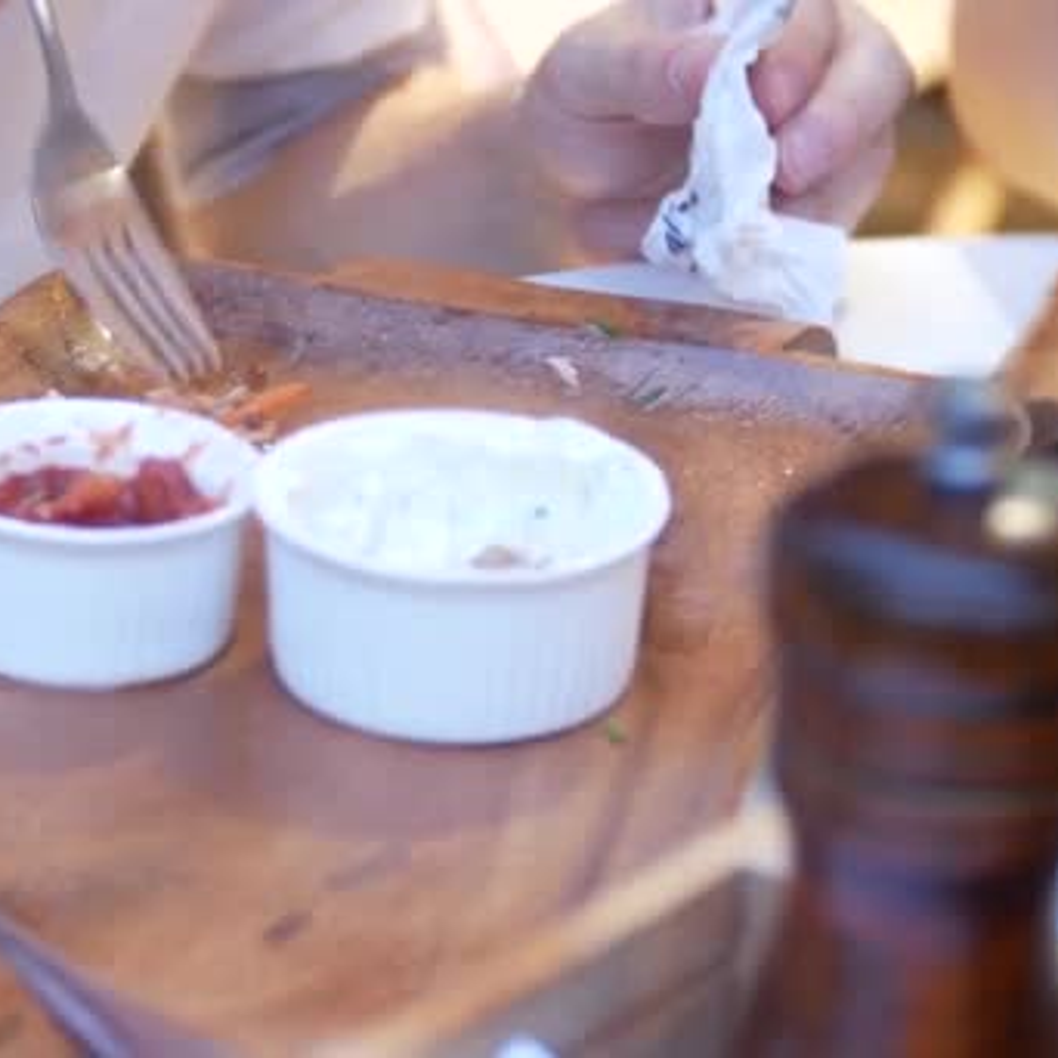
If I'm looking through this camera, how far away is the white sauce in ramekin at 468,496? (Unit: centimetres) Approximately 65.3 centimetres.
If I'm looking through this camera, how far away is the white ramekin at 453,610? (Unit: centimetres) Approximately 61.7 centimetres.
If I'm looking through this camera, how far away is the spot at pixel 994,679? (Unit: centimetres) Approximately 42.9 centimetres.
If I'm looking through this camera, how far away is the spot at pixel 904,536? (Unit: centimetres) Approximately 43.2 centimetres.
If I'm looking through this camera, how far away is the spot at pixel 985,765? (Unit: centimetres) Approximately 43.4 centimetres.
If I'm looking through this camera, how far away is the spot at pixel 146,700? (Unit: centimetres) Approximately 64.1 centimetres.
